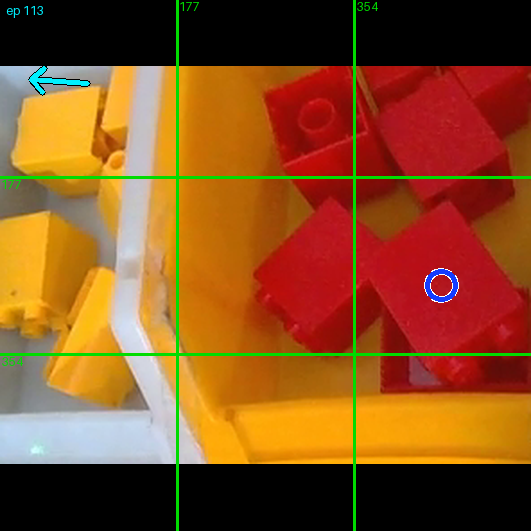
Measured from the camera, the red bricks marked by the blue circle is 7 inches away.
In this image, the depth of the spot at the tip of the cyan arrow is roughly 13 inches.
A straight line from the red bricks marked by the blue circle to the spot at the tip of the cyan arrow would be 9 inches long.
